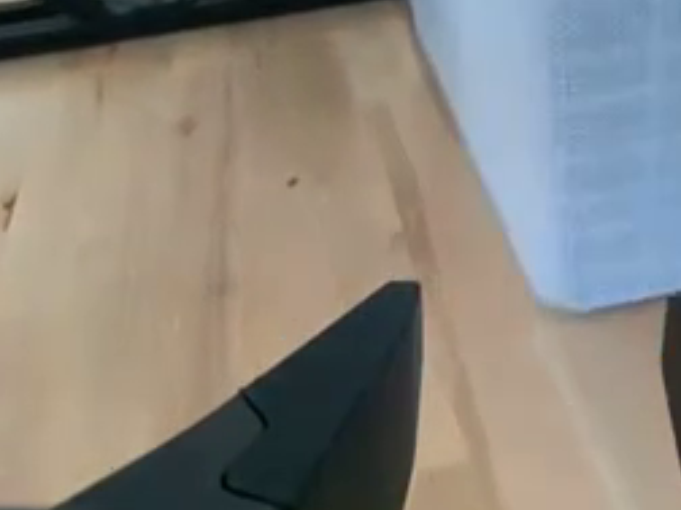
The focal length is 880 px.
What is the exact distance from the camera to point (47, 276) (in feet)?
1.64

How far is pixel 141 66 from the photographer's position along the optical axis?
685 mm

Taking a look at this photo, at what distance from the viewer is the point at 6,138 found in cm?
62.8

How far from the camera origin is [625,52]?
1.010 feet

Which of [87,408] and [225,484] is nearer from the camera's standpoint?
[225,484]

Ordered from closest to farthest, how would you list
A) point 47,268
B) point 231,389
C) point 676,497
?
point 676,497 → point 231,389 → point 47,268

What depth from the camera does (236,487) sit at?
0.204ft

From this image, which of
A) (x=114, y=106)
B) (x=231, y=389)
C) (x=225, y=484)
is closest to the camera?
(x=225, y=484)

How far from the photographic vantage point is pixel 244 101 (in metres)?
0.62

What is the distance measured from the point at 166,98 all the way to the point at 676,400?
58.5 centimetres

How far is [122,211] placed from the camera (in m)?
0.54

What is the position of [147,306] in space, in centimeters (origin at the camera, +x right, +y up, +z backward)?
(-9.6, -2.5, -46.7)

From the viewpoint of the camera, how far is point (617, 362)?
1.264 feet

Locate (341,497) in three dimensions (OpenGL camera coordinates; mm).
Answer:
(0, -18, -68)

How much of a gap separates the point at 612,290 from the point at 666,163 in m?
0.07

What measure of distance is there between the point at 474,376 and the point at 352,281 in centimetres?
9.2

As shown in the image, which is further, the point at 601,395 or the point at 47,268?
the point at 47,268

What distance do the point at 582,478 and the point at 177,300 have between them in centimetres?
22.5

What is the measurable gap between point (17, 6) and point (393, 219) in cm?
44.3

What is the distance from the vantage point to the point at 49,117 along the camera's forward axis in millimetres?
644

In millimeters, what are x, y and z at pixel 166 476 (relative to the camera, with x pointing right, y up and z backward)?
(-12, -16, -65)

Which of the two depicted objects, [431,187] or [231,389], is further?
[431,187]

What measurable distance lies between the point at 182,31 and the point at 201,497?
0.70 metres
